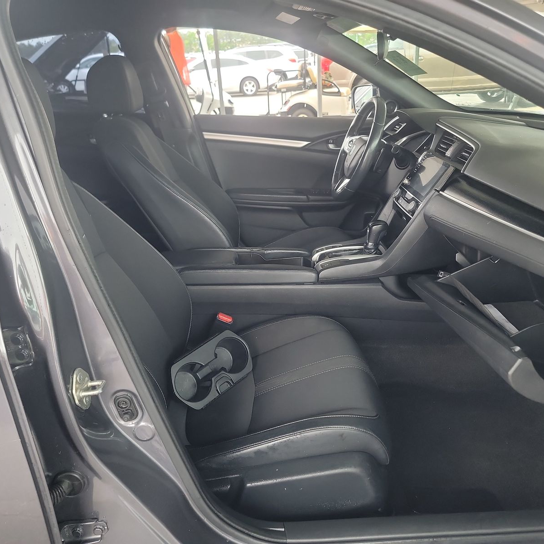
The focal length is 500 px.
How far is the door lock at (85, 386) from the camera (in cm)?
67.1
